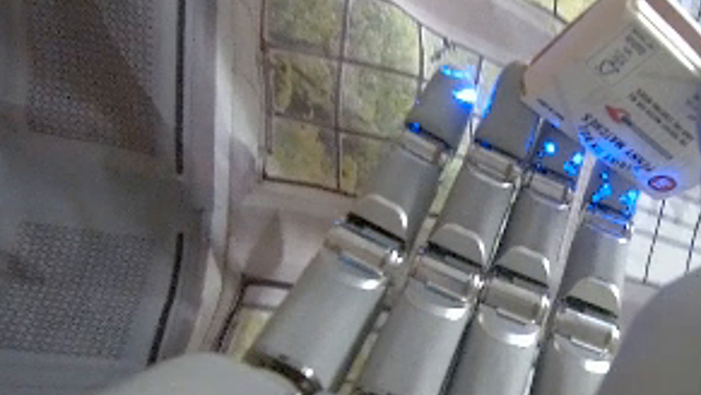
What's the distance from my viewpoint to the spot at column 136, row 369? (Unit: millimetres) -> 571 mm
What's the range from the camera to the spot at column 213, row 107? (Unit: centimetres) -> 55.7 cm
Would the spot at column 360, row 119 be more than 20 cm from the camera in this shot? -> yep
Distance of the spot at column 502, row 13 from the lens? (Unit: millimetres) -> 558 mm
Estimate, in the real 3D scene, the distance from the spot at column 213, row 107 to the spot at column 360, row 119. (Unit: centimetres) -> 13.0 cm
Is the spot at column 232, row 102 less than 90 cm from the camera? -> yep
